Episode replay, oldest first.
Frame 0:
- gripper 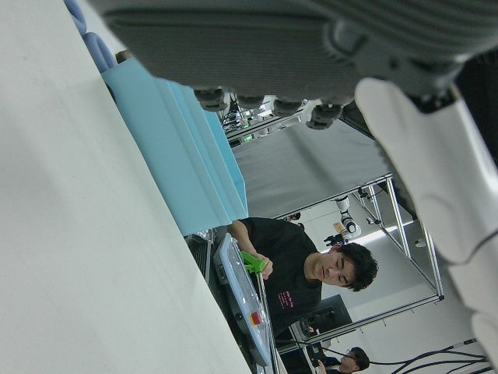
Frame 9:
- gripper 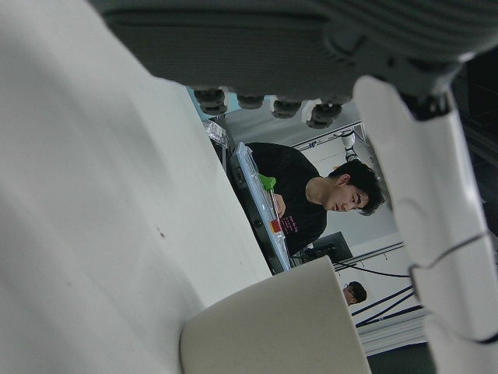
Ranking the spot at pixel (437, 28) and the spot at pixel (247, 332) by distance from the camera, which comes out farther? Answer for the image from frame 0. Between the spot at pixel (247, 332) and the spot at pixel (437, 28), the one that lies farther from the camera is the spot at pixel (247, 332).
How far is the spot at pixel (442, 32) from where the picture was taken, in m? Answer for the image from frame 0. Looking through the camera, the spot at pixel (442, 32) is about 0.063 m away.
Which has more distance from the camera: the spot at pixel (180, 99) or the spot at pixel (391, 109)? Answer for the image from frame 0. Seen from the camera, of the spot at pixel (391, 109) and the spot at pixel (180, 99) the further one is the spot at pixel (180, 99).
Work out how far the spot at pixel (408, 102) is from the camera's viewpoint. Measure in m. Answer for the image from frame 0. Seen from the camera, the spot at pixel (408, 102) lies at a depth of 0.086 m.
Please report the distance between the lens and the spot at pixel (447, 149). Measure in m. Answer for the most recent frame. The camera sees the spot at pixel (447, 149) at a depth of 0.081 m.
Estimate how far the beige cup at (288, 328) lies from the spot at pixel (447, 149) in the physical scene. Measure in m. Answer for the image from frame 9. A straight line from the spot at pixel (447, 149) to the beige cup at (288, 328) would be 0.148 m long.
